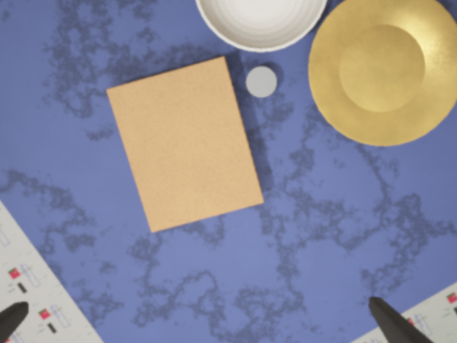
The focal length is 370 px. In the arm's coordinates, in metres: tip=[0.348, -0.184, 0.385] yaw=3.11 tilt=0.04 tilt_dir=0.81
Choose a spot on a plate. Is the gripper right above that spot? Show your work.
Plate: at (387, 65)
Going straight down, the gripper lands at: (231, 156)
Error right in the image ~ 0.177 m
Error up in the image ~ 0.101 m
Image right, in the arm's axes = (cos(yaw), sin(yaw)) = (cos(3.11), sin(3.11)) = (-1.000, 0.032)
Image up, in the arm's axes = (-sin(yaw), cos(yaw)) = (-0.032, -1.000)
Move = error right * image right + error up * image up = 0.177 * (-1.000, 0.032) + 0.101 * (-0.032, -1.000) = (-0.180, -0.095) m
Goal = tip + move = (0.348, -0.184) + (-0.180, -0.095) = (0.168, -0.279) m
Length of the move = sqrt((-0.180)**2 + (-0.095)**2) = 0.204 m
Lined up (within 0.02 m)? 0.204 >= 0.02, so no
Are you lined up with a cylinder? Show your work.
Cylinder: at (261, 81)
Going straight down, the gripper lands at: (231, 156)
Error right in the image ~ 0.031 m
Error up in the image ~ 0.080 m
Image right, in the arm's axes = (cos(yaw), sin(yaw)) = (cos(3.11), sin(3.11)) = (-1.000, 0.032)
Image up, in the arm's axes = (-sin(yaw), cos(yaw)) = (-0.032, -1.000)
Move = error right * image right + error up * image up = 0.031 * (-1.000, 0.032) + 0.080 * (-0.032, -1.000) = (-0.034, -0.079) m
Goal = tip + move = (0.348, -0.184) + (-0.034, -0.079) = (0.314, -0.263) m
Length of the move = sqrt((-0.034)**2 + (-0.079)**2) = 0.086 m
Lined up (within 0.02 m)? 0.086 >= 0.02, so no
